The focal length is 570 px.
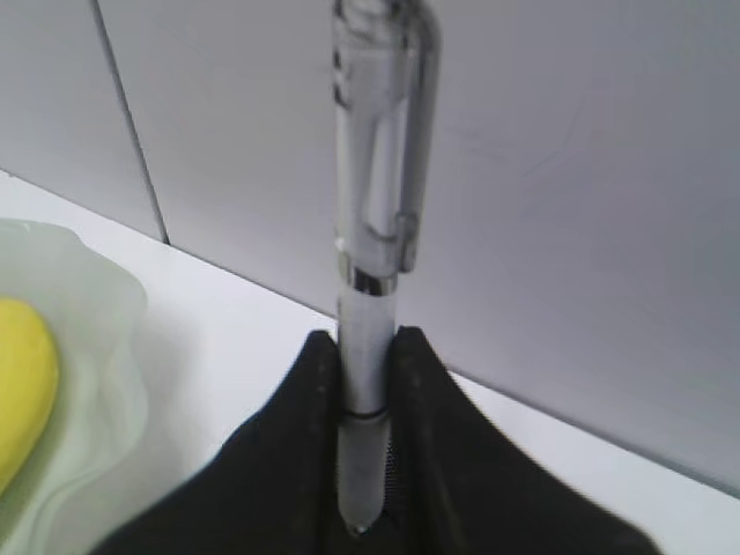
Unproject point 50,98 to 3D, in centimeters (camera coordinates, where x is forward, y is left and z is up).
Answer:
(34.2, 19.3, 9.4)

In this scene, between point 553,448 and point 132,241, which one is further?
point 132,241

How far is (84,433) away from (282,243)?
141 millimetres

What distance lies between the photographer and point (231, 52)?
0.829ft

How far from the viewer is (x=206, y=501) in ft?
0.208

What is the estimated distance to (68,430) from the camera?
294 millimetres

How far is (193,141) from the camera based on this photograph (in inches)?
12.04

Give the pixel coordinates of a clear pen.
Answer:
[377, 232]

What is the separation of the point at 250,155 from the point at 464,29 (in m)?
0.136

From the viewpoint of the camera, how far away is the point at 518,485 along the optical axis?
0.067 m

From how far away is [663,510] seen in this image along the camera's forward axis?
281mm

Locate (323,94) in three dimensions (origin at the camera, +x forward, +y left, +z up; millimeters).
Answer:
(244, 21, 70)

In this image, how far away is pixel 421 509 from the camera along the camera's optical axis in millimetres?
77

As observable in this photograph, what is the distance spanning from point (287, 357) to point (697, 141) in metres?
0.236

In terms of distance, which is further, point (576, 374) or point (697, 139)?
point (576, 374)

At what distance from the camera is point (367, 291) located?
0.112m

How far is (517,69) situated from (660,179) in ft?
0.207

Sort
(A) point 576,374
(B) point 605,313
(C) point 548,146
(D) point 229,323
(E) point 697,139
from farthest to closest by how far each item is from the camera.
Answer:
(D) point 229,323 → (A) point 576,374 → (B) point 605,313 → (C) point 548,146 → (E) point 697,139
